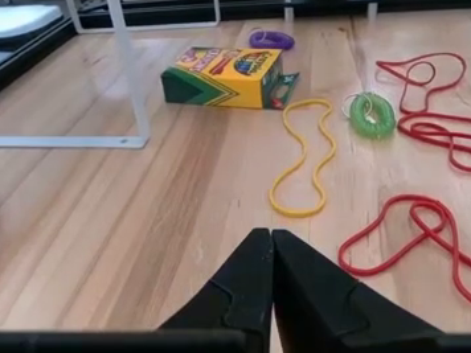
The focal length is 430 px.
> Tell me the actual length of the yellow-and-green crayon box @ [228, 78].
0.128 meters
